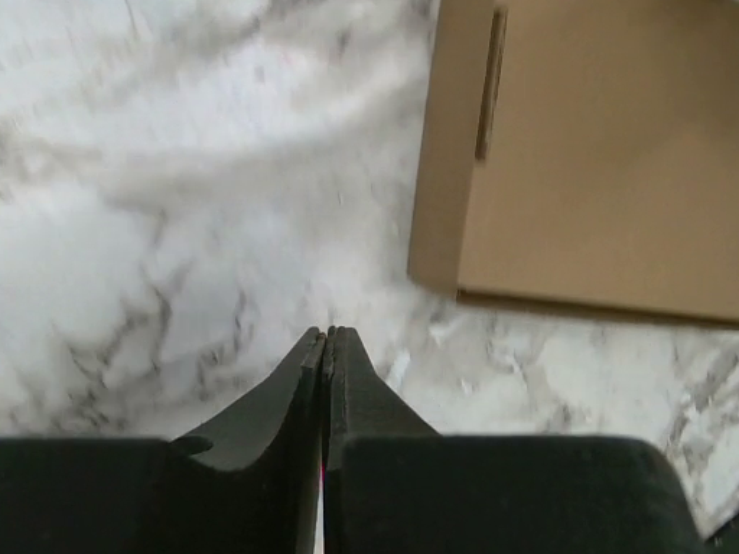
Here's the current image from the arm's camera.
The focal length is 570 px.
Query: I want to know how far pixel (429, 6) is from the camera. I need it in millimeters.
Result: 202
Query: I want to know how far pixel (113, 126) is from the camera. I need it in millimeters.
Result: 160
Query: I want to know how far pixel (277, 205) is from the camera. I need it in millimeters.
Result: 184
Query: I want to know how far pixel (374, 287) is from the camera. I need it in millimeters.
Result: 203
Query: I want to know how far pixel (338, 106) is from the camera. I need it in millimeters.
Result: 190
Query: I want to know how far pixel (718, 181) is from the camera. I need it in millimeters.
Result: 233
